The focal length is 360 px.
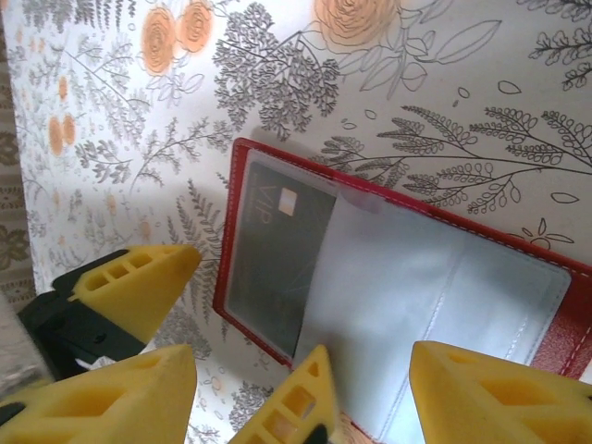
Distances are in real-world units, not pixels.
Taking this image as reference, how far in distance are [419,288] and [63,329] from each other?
0.524ft

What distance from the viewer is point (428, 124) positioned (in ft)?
0.42

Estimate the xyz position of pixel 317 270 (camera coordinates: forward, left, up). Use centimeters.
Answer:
(15.7, -0.8, -2.1)

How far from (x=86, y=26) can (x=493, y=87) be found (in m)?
0.32

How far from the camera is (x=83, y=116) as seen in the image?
12.52 inches

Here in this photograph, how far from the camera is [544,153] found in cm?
10.6

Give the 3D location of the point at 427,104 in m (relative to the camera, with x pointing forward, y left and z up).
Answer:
(0.126, -0.045, 0.041)

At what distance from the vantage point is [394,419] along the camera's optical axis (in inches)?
5.71

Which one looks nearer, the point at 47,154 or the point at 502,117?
the point at 502,117

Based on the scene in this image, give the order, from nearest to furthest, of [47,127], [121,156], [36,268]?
[121,156] → [47,127] → [36,268]

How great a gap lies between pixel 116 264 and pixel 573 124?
0.661ft

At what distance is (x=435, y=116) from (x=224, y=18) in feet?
0.42

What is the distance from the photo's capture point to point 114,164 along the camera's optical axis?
0.29m

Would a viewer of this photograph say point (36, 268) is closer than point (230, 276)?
No

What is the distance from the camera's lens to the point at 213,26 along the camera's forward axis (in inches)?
7.59

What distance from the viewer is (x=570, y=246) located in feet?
0.34

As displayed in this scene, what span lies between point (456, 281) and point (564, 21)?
0.08 m

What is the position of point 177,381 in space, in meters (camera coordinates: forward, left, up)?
(0.081, 0.027, -0.036)

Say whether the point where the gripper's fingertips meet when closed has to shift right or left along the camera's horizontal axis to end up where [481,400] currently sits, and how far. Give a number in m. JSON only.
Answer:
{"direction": "right", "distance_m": 0.031}

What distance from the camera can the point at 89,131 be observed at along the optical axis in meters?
0.31

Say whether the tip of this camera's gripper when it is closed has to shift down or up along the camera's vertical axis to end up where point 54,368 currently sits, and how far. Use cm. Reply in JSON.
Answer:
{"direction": "down", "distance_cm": 2.4}

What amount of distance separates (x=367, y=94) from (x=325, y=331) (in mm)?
101

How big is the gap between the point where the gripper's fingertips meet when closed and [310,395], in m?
0.05

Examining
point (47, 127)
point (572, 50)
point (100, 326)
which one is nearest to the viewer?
point (572, 50)

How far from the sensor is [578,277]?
10.3 centimetres

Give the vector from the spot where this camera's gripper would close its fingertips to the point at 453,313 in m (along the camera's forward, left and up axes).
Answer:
(0.034, -0.054, 0.003)
